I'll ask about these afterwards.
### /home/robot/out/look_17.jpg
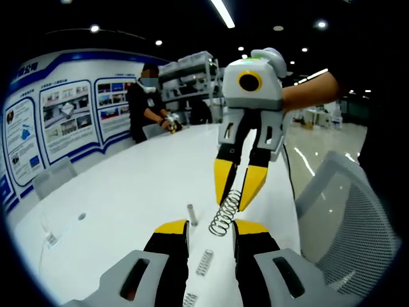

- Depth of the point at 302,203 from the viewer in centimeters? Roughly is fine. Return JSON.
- {"answer_cm": 27}
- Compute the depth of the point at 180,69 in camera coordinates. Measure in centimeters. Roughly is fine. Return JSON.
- {"answer_cm": 216}
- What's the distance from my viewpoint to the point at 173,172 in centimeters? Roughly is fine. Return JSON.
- {"answer_cm": 54}
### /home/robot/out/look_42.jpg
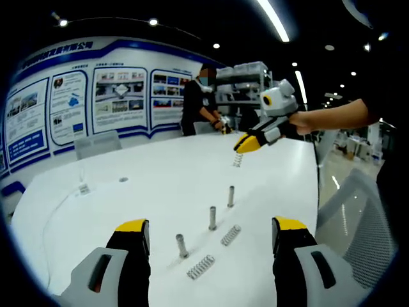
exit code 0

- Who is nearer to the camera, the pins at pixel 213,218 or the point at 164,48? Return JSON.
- {"answer": "pins at pixel 213,218"}
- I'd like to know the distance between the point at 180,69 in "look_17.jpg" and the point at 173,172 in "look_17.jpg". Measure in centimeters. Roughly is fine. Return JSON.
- {"answer_cm": 239}
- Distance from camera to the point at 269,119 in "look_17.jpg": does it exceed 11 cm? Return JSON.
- {"answer": true}
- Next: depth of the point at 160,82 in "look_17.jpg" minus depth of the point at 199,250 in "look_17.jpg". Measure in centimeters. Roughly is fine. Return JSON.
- {"answer_cm": 253}
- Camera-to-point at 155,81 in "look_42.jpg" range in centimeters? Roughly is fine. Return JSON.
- {"answer_cm": 200}
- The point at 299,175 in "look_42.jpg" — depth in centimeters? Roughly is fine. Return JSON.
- {"answer_cm": 49}
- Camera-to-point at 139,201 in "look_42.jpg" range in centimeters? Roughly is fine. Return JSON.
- {"answer_cm": 34}
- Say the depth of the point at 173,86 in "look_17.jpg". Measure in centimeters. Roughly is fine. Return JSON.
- {"answer_cm": 314}
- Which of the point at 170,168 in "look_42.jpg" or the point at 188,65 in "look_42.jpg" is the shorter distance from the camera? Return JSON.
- {"answer": "point at 170,168 in \"look_42.jpg\""}
